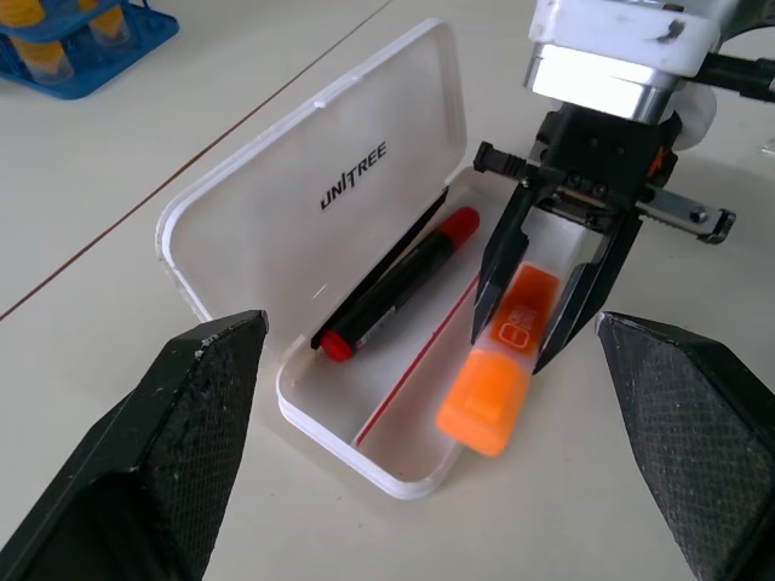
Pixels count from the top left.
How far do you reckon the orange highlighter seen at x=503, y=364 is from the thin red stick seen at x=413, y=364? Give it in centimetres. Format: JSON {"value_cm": 5.8}
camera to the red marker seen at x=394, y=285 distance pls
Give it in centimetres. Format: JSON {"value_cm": 24.9}
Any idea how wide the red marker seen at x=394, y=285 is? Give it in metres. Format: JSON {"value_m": 0.018}
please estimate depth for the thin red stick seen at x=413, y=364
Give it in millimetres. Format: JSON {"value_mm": 233}
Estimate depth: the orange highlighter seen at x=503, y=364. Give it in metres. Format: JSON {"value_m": 0.185}
